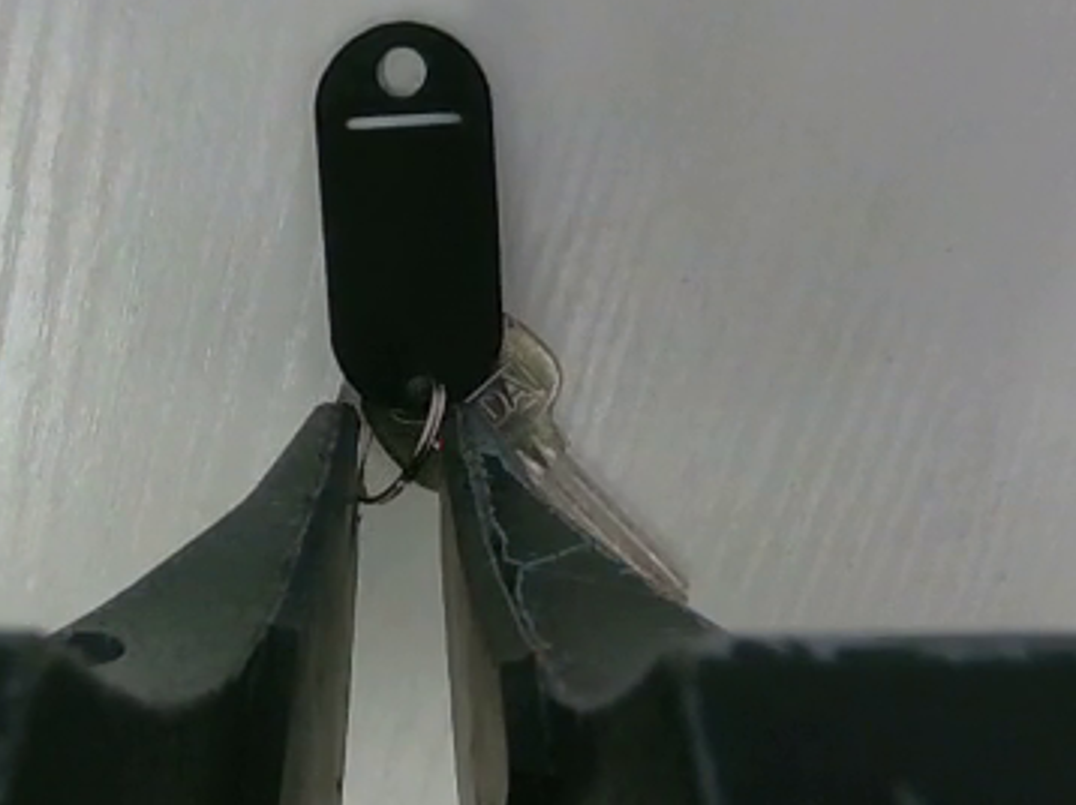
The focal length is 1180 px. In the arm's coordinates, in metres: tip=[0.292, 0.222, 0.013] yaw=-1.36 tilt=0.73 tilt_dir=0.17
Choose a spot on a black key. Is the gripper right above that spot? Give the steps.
Black key: pixel (410, 214)
Where the gripper would land: (400, 421)
Error right in the picture: about 0.002 m
Error up in the picture: about 0.026 m
Picture right, in the arm's axes = (cos(yaw), sin(yaw)) = (cos(-1.36), sin(-1.36)) = (0.209, -0.978)
Picture up, in the arm's axes = (-sin(yaw), cos(yaw)) = (0.978, 0.209)
Move = error right * picture right + error up * picture up = 0.002 * (0.209, -0.978) + 0.026 * (0.978, 0.209) = (0.026, 0.003) m
Goal = tip + move = (0.292, 0.222) + (0.026, 0.003) = (0.318, 0.225) m
Distance to move = sqrt(0.026^2 + 0.003^2) = 0.026 m
Lined up (within 0.02 m)? 0.026 >= 0.02, so no
